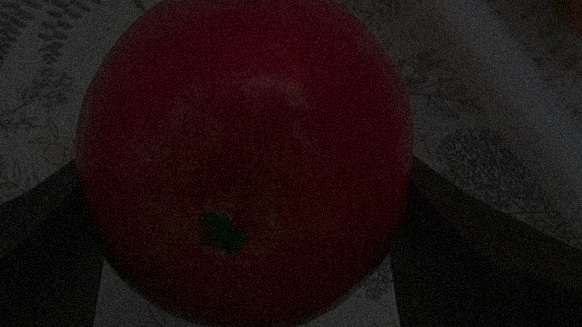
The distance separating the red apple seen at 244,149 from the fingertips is 0.05 metres.
